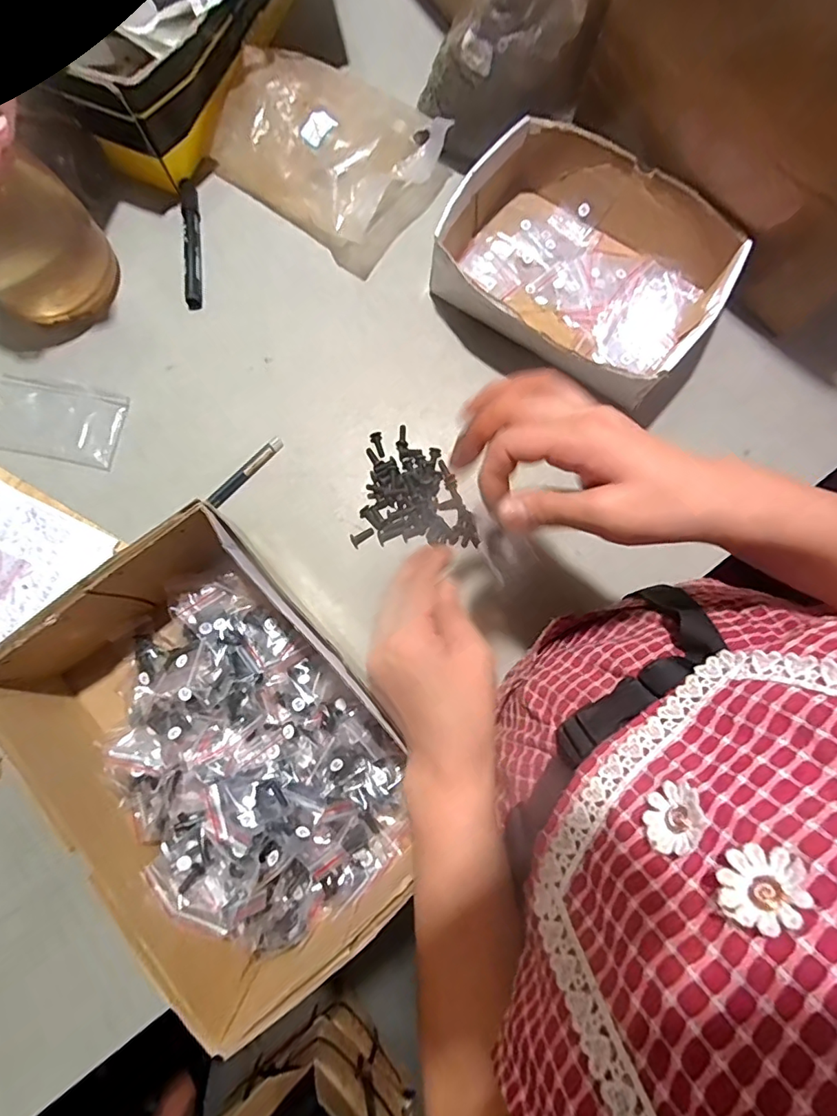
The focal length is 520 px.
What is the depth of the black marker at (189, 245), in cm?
51.6
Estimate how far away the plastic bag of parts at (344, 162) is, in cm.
51.6
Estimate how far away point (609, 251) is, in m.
0.46
